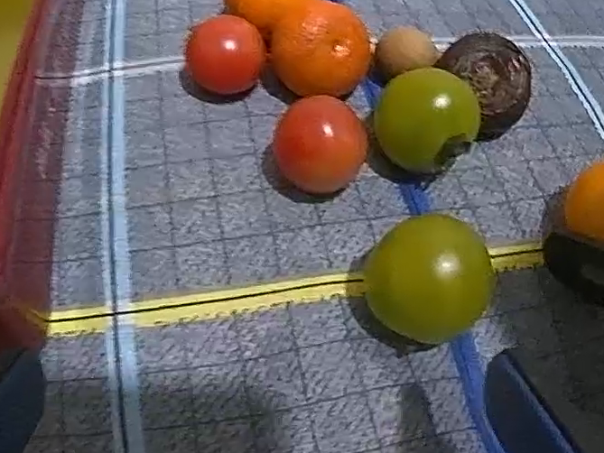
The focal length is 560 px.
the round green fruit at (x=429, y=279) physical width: 3.6 cm
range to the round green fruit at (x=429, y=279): 13.8 cm
